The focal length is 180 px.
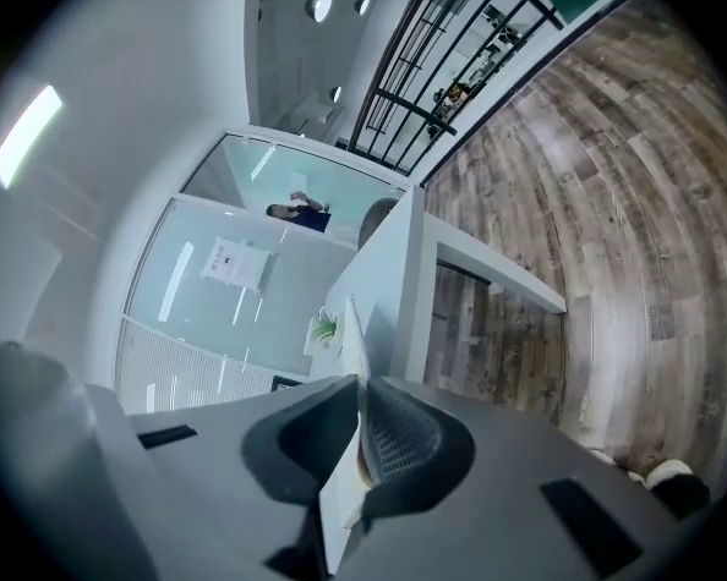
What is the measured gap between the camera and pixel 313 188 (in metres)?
2.019

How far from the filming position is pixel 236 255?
1219mm

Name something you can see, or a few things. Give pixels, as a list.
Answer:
- notebook (349, 338)

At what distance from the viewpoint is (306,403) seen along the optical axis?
0.072m

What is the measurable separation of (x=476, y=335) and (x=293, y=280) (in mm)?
1257

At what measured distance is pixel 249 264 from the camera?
48.86 inches

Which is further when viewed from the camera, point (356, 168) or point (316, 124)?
point (316, 124)

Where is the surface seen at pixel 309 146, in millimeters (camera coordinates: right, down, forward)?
(-561, -1454, 1540)

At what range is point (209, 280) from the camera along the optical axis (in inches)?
44.65

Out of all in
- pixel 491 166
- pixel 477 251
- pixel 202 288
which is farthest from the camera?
pixel 202 288

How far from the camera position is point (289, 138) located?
1481 mm

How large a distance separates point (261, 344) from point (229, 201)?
5.107ft

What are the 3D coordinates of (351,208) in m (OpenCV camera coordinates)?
(-0.154, -1.055, 2.252)

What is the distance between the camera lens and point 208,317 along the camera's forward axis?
109.3 centimetres

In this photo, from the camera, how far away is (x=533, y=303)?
0.620 metres

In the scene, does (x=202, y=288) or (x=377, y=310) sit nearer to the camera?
(x=377, y=310)

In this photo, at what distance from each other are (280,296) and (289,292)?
0.222ft

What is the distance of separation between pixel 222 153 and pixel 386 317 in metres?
2.368
